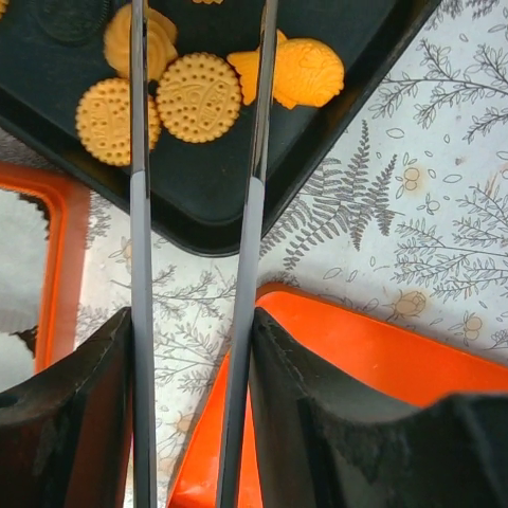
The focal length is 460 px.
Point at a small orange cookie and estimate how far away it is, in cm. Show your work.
Location: (199, 90)
Edges: (198, 53), (198, 142)
Span in pixels = 142 − 53 = 89 px
True span ≈ 4.8 cm
Depth = focal length × true span ÷ span in pixels = 460 × 4.8 ÷ 89 = 24.8 cm
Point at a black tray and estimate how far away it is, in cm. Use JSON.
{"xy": [21, 76], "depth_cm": 27.1}
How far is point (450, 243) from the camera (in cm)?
28.4
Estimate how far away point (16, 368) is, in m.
0.32
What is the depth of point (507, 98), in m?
0.26
